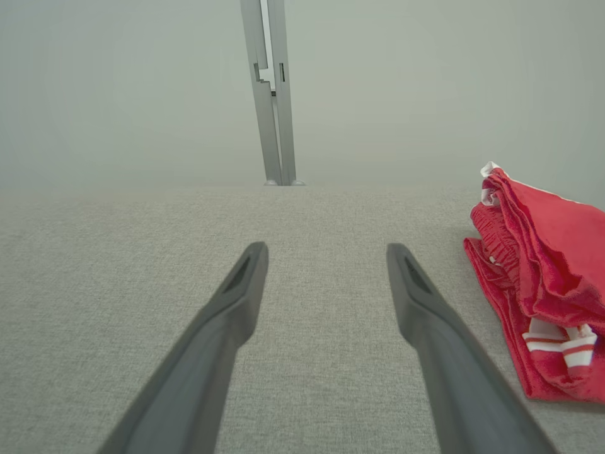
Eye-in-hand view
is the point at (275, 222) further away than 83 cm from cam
nope
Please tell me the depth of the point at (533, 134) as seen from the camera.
65.2 cm
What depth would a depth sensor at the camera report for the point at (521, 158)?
68.4 cm
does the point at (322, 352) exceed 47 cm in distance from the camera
nope
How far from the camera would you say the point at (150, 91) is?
70.0 cm
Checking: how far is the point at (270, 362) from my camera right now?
22.4 cm
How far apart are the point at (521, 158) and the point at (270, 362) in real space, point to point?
74.1 cm
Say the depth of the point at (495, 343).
22.5 cm
